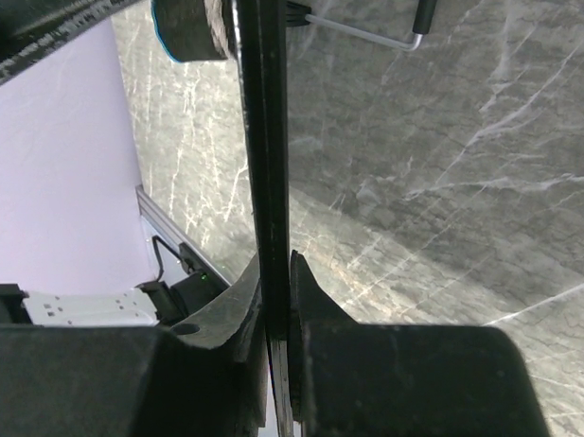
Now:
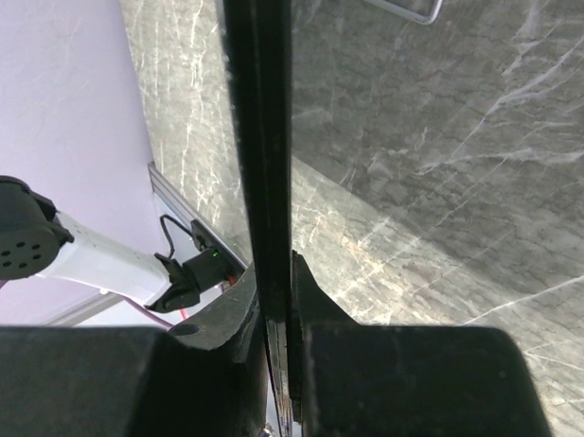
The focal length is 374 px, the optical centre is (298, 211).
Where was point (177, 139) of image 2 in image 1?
[167, 163]
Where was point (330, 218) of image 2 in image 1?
[320, 242]
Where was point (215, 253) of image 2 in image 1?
[203, 276]
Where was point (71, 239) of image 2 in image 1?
moved
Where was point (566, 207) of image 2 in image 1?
[540, 231]
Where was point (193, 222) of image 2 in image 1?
[181, 245]
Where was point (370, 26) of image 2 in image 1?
[358, 64]
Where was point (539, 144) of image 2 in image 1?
[515, 173]
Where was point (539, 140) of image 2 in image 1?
[514, 170]
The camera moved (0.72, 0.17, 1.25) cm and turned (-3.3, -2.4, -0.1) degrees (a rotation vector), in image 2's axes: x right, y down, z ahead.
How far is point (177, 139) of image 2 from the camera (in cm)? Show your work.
Match in image 1: (167, 163)
Lens distortion: small
With the camera's turn undone = (167, 163) rotated by (3.3, 2.4, 0.1) degrees = (183, 142)
Disparity in x = 183 − 177 = 6 px, too small to triangulate
Depth by eye ≈ 61.6 cm
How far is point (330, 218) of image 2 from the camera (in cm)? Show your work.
Match in image 1: (320, 242)
Lens distortion: small
With the camera's turn undone = (320, 242) rotated by (3.3, 2.4, 0.1) degrees = (336, 221)
Disparity in x = 336 − 330 = 6 px, too small to triangulate
Depth by eye ≈ 38.1 cm
